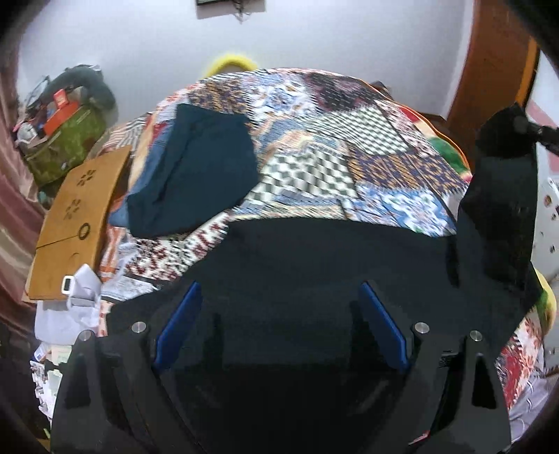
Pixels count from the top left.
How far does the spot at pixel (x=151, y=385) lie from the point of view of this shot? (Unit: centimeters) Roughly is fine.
4cm
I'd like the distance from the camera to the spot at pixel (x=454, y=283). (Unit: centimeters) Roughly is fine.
18cm
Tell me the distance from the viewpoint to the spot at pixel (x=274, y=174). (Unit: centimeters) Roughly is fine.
32cm
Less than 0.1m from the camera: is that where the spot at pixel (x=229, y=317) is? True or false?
False
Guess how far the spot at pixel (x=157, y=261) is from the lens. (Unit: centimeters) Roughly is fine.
29cm
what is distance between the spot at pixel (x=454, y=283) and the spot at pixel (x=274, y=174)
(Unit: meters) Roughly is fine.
0.29m
